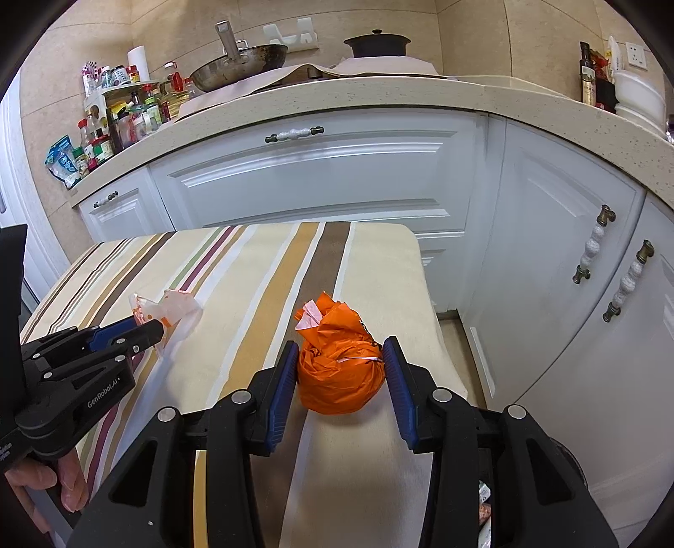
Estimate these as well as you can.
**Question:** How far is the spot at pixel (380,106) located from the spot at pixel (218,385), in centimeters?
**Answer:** 51.4

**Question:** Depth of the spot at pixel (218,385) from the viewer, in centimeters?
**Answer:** 15.3

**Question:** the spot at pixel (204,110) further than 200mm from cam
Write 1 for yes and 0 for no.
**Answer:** 1

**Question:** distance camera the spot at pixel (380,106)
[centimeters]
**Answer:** 41.3

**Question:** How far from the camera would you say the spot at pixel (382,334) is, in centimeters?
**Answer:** 17.4

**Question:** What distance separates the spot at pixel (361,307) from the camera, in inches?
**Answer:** 7.7

